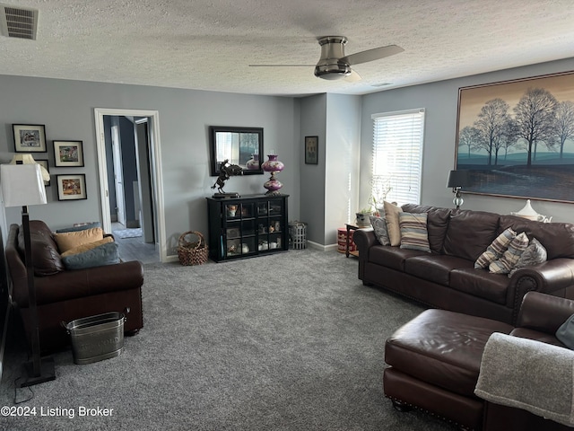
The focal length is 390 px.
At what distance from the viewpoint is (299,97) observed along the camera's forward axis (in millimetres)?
6379

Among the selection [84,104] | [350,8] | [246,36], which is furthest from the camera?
[84,104]

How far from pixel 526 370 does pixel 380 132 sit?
185 inches

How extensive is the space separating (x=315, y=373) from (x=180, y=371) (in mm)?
973

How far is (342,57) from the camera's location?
308 cm

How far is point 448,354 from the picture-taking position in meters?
2.15

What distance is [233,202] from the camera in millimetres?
5664

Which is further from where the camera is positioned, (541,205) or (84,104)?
(84,104)

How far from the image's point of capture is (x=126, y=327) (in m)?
3.28

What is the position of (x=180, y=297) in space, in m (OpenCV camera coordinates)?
(-1.17, 0.90, 4.25)

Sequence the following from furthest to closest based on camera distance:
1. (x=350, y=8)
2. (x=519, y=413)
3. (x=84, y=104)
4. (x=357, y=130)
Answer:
(x=357, y=130)
(x=84, y=104)
(x=350, y=8)
(x=519, y=413)

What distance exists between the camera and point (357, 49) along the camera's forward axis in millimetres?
3408

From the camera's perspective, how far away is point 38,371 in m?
2.68

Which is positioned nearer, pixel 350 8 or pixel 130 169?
pixel 350 8

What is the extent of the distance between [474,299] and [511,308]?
0.33 meters

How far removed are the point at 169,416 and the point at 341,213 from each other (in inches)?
176

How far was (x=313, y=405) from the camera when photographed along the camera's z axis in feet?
7.91

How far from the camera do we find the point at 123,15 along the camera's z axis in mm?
2523

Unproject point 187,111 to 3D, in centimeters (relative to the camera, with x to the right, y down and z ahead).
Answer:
(-144, -150, 561)

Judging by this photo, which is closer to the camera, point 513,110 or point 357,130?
point 513,110

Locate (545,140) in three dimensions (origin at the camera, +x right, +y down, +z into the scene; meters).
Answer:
(2.66, -0.77, 3.98)

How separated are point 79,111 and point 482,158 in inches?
197

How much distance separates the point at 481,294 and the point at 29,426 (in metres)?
3.42
